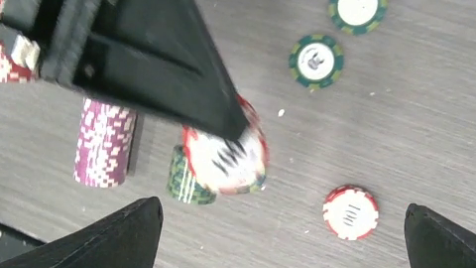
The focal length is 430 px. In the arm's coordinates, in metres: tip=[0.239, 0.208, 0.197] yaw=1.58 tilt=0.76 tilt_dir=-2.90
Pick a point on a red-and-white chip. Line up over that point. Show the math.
Red-and-white chip: pixel (351, 207)
Going straight down, the gripper lands at: (336, 150)
Gap right in the picture: about 0.013 m
Gap up in the picture: about -0.042 m
Picture right, in the arm's axes = (cos(yaw), sin(yaw)) = (cos(1.58), sin(1.58)) = (-0.009, 1.000)
Picture up, in the arm's axes = (-sin(yaw), cos(yaw)) = (-1.000, -0.009)
Move = gap right * picture right + gap up * picture up = 0.013 * (-0.009, 1.000) + (-0.042) * (-1.000, -0.009) = (0.042, 0.013) m
New position = tip + move = (0.239, 0.208) + (0.042, 0.013) = (0.281, 0.221) m
Distance to move = sqrt(0.042^2 + 0.013^2) = 0.044 m
Already lined up (within 0.02 m)? 0.044 >= 0.02, so no
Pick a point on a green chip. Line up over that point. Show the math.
Green chip: pixel (315, 59)
Going straight down, the gripper lands at: (336, 150)
Gap right in the picture: about -0.016 m
Gap up in the picture: about 0.068 m
Picture right, in the arm's axes = (cos(yaw), sin(yaw)) = (cos(1.58), sin(1.58)) = (-0.009, 1.000)
Picture up, in the arm's axes = (-sin(yaw), cos(yaw)) = (-1.000, -0.009)
Move = gap right * picture right + gap up * picture up = -0.016 * (-0.009, 1.000) + 0.068 * (-1.000, -0.009) = (-0.068, -0.017) m
New position = tip + move = (0.239, 0.208) + (-0.068, -0.017) = (0.171, 0.191) m
Distance to move = sqrt((-0.068)^2 + (-0.017)^2) = 0.070 m
Already lined up (within 0.02 m)? 0.070 >= 0.02, so no
